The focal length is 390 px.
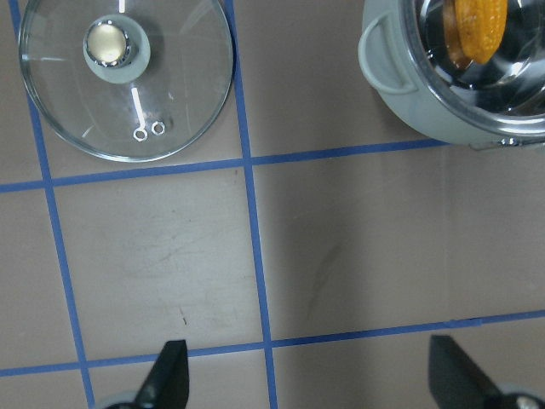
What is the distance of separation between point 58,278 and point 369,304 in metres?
0.39

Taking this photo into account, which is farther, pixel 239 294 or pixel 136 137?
pixel 239 294

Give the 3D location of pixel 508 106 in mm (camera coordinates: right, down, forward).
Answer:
(246, -103, 416)

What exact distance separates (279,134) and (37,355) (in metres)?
0.42

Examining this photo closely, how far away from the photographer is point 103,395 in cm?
51.4

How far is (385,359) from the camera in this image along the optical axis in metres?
0.52

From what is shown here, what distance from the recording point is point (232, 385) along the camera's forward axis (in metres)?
0.52

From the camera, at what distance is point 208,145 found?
466 millimetres

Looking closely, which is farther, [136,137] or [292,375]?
[292,375]

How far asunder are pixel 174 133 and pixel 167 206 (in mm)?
88

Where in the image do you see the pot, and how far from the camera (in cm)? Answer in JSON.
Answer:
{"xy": [400, 102], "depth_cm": 37.6}

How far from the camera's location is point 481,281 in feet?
1.65

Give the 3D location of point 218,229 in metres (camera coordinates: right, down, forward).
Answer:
(-0.071, 0.032, 0.483)

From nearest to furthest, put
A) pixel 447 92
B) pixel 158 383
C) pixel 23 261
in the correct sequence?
pixel 158 383, pixel 447 92, pixel 23 261

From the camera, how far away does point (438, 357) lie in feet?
0.45

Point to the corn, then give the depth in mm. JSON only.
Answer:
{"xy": [477, 35], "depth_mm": 379}

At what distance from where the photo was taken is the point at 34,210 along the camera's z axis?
47.2 centimetres

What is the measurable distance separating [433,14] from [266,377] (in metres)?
0.47

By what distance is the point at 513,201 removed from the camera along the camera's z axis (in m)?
0.49
